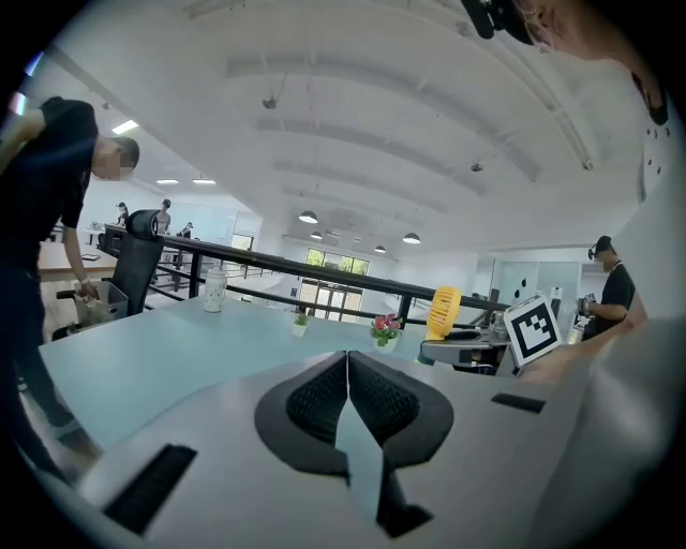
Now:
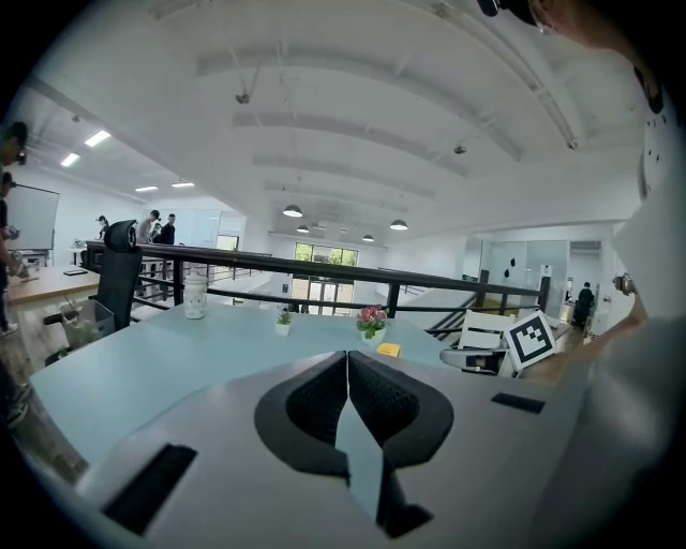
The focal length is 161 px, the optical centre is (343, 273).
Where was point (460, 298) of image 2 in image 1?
[469, 315]
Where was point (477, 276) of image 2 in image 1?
[487, 294]
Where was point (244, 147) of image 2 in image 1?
[267, 151]
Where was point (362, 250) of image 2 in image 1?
[373, 261]
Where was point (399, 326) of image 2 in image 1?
[408, 337]
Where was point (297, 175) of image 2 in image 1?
[315, 182]
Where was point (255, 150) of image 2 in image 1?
[277, 155]
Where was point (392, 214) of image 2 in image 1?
[406, 227]
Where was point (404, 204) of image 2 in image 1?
[418, 218]
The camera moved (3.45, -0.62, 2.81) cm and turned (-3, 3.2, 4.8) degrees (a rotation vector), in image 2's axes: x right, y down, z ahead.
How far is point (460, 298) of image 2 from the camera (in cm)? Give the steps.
Match in image 1: (469, 315)
Lens distortion: too large to triangulate
Estimated depth ≈ 279.7 cm
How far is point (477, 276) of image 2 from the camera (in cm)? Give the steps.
Match in image 1: (487, 294)
Lens distortion: too large to triangulate
Estimated depth ≈ 411.9 cm
